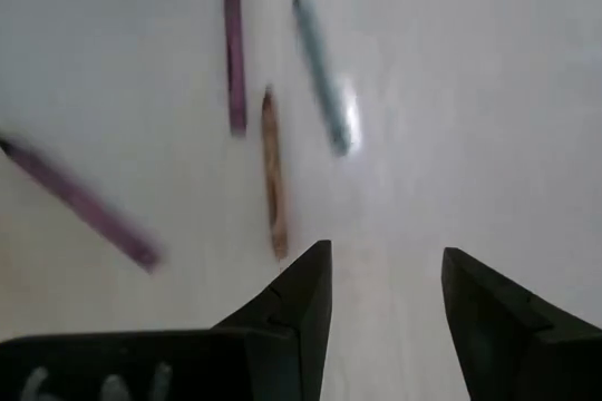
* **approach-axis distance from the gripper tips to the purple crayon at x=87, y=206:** 7.8 cm
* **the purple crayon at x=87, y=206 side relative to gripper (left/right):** left
